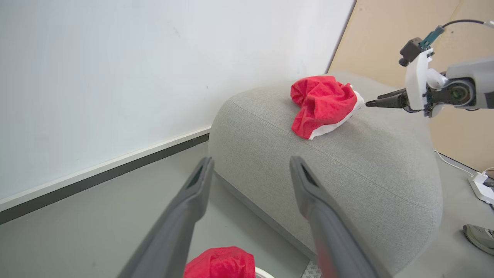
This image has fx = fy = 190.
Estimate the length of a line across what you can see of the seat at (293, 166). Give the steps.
Actual span ≈ 54.2 cm
Opposite edges: (208, 144), (442, 206)
Span in pixels = √((442 − 208)² + (206 − 144)²) = 242 px
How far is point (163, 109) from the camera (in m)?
0.629
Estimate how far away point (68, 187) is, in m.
0.507
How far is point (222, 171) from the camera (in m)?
0.551
